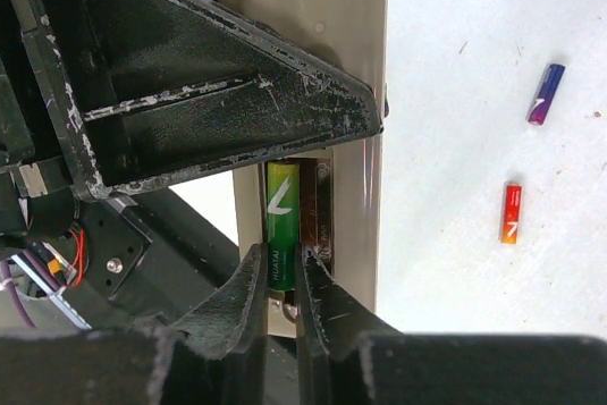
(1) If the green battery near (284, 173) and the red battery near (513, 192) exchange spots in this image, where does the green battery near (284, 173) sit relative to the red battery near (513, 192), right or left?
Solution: right
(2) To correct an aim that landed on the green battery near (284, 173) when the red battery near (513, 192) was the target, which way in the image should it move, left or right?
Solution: right
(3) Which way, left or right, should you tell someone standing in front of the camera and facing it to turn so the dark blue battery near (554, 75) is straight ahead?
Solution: left
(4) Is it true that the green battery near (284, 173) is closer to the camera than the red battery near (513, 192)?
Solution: yes
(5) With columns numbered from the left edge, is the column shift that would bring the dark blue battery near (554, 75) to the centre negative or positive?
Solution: negative
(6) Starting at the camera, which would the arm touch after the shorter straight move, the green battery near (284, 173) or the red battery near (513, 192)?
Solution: the green battery
